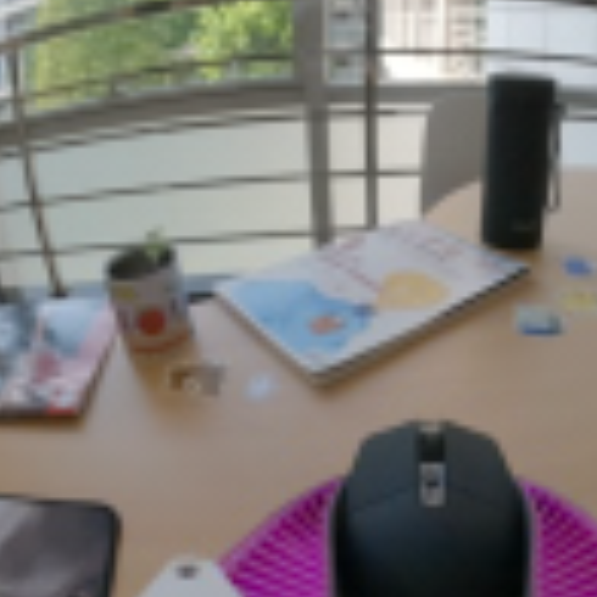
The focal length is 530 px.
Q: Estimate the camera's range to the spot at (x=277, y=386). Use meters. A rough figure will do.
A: 0.4
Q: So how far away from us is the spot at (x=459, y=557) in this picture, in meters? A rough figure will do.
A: 0.1
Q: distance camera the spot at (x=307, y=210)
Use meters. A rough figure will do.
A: 1.9
